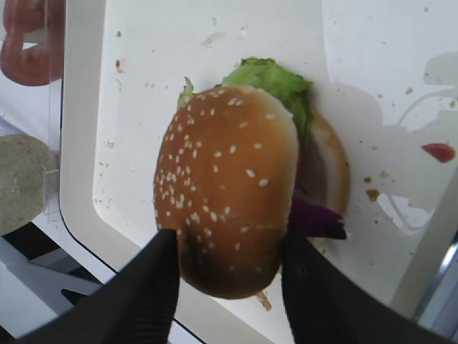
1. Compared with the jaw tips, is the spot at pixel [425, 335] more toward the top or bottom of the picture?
bottom
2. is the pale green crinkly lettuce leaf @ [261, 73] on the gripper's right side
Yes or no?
yes
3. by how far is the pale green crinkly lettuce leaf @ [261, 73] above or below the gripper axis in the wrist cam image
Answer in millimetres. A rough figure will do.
up by 52 millimetres
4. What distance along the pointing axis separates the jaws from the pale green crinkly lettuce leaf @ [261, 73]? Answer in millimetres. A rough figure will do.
about 74 millimetres
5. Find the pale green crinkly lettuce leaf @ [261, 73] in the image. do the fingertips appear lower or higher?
lower
